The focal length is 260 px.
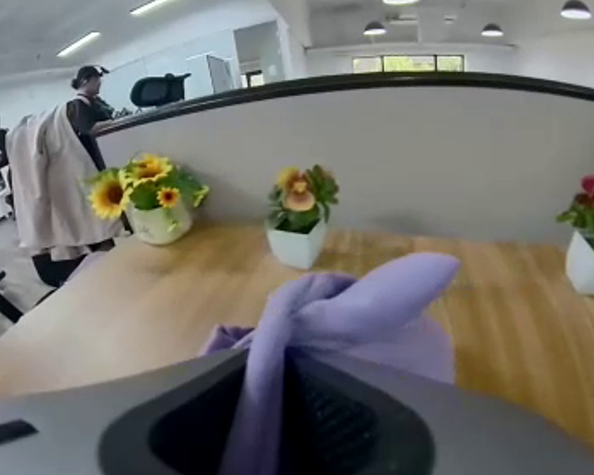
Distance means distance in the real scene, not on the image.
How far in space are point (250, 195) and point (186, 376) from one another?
1.568ft

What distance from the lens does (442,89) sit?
38.1cm

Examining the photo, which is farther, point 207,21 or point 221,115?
point 207,21

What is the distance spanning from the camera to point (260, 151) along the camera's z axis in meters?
0.481

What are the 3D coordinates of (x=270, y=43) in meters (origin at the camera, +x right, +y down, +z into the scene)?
(-0.417, -3.455, 3.864)

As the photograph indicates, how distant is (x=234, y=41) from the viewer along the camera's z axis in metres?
3.843

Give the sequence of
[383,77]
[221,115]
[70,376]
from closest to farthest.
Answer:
[70,376], [383,77], [221,115]

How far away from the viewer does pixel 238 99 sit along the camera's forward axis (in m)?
0.439

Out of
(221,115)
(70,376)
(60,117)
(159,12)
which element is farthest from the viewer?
(159,12)

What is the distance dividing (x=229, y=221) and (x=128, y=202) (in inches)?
8.18

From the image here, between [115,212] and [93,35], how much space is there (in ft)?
19.076

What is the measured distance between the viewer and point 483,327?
0.253 metres

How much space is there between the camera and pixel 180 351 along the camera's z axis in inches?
10.53

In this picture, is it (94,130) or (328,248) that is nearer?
(328,248)

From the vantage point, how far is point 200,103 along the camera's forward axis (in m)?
0.454

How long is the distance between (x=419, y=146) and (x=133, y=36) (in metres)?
5.823

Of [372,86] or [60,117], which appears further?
[60,117]

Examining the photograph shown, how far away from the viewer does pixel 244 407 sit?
90 millimetres

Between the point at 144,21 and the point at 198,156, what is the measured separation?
205.32 inches

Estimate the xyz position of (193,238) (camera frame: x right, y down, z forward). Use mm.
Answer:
(-205, 3, 486)

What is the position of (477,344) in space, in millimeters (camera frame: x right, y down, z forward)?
(192, 114, 238)

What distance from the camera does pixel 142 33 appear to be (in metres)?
3.496

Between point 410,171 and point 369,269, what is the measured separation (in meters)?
0.224
